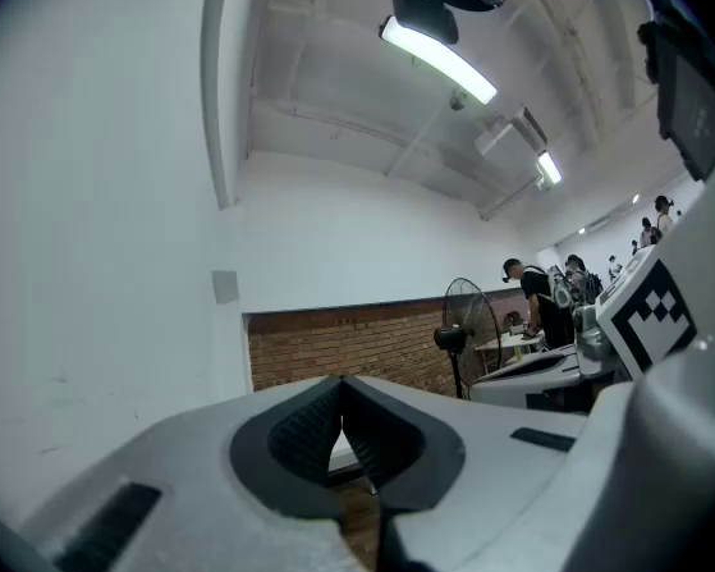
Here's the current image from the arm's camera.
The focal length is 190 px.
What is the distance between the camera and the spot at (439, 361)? 1.91m.
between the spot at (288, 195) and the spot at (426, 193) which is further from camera The spot at (426, 193).
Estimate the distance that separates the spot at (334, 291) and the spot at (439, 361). 1.36m.
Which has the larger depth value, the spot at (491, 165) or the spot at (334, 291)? The spot at (491, 165).
